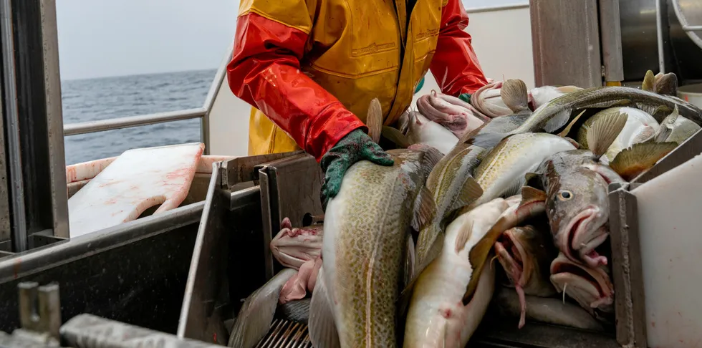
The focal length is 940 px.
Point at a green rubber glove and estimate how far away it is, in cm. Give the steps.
Pixel: (347, 158)
Edge pixels: (321, 184), (372, 139)
Size in the image = √((372 - 321)² + (184 - 139)²) = 68 px
True size ≈ 14.6 cm
Depth = focal length · true size / size in the image = 940 · 14.6 / 68 = 201.8 cm
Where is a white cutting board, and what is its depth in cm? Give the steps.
Pixel: (134, 187)
Edge pixels: (69, 220), (204, 147)
Size in the image = √((204 - 69)² + (220 - 147)²) = 153 px
True size ≈ 47.8 cm
Depth = focal length · true size / size in the image = 940 · 47.8 / 153 = 293.7 cm
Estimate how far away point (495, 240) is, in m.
1.742
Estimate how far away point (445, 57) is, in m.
3.063
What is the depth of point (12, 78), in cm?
182.3
